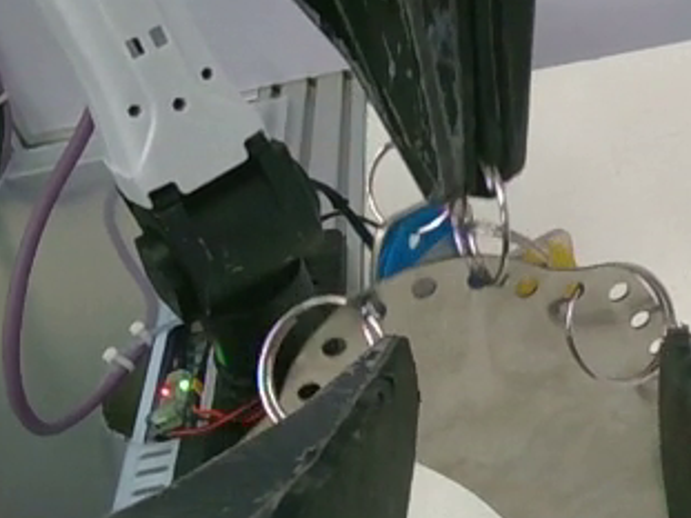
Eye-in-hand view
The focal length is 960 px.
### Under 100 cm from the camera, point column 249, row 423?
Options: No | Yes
Yes

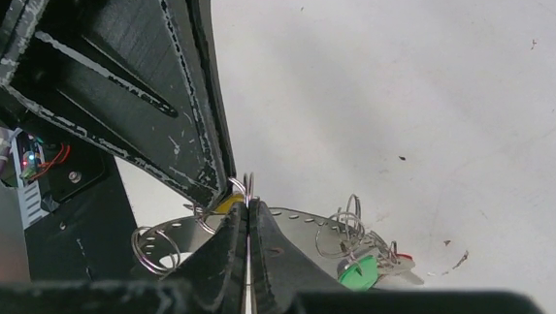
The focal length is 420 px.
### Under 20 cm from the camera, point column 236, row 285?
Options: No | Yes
Yes

